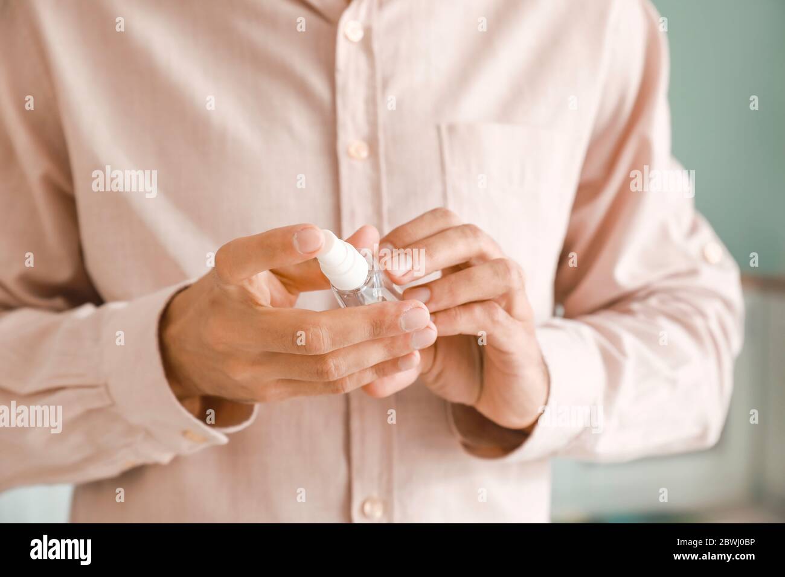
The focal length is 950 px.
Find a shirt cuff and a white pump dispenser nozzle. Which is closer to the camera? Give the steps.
Shirt cuff: at (151, 381), depth ≈ 61.7 cm
White pump dispenser nozzle: at (342, 263), depth ≈ 51.6 cm
Comparison: 51.6 < 61.7
Closer: white pump dispenser nozzle
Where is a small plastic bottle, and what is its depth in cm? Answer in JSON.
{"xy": [353, 274], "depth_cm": 52.6}
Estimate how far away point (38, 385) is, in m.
0.66
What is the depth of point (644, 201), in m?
0.78
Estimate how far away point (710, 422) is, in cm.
76.9
